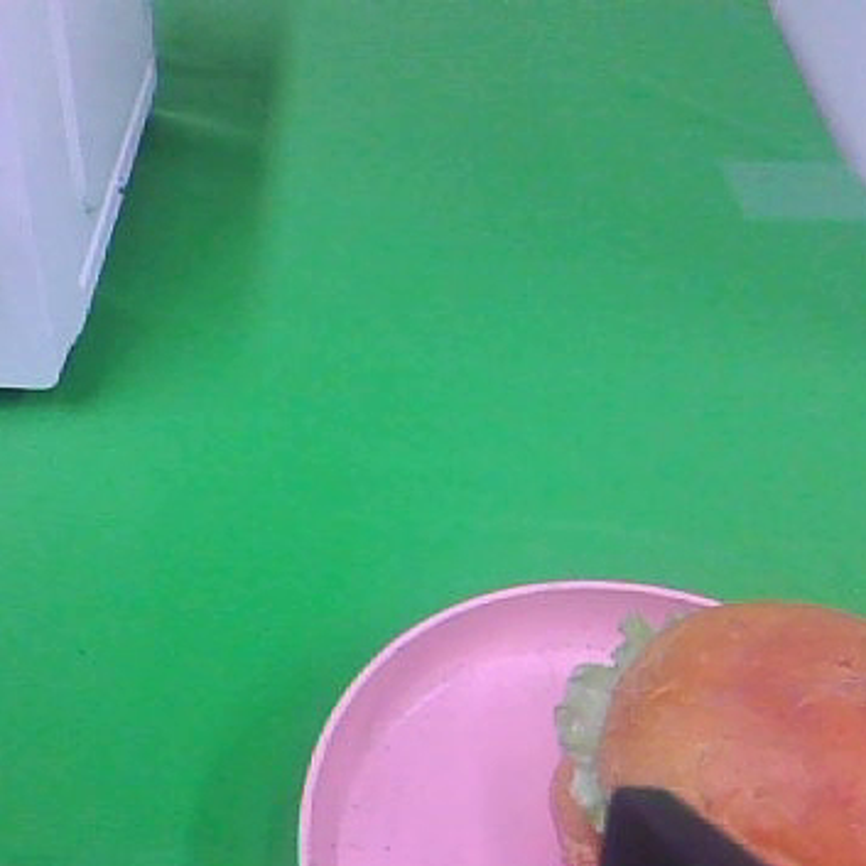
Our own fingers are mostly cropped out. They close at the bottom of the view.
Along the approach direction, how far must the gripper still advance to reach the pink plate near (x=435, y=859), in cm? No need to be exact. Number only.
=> 22
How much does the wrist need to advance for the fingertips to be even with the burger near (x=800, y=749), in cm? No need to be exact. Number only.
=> 16
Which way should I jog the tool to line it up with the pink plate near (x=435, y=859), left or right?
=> right
